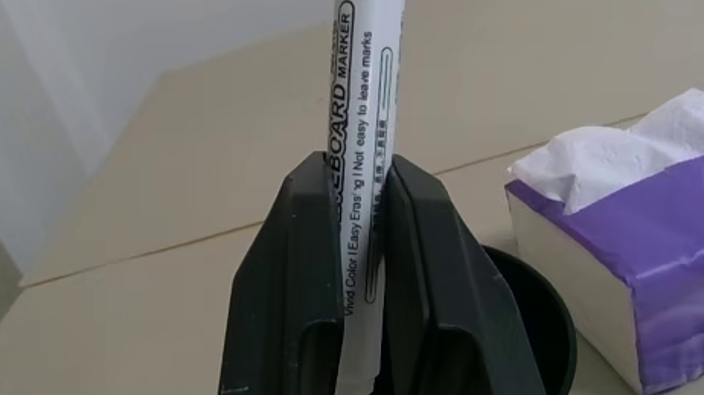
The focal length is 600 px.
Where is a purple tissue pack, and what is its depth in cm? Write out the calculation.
Pixel: (669, 270)
Opposite edges: (651, 177), (698, 377)
Apparent span = sqrt((698 - 651)**2 + (377 - 177)**2) = 205 px
Physical span ~ 7.7 cm
Distance from the camera = focal length * physical span / apparent span = 600 * 7.7 / 205 = 22.5 cm
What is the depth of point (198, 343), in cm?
33.2
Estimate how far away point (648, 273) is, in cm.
20.5
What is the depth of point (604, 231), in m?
0.225
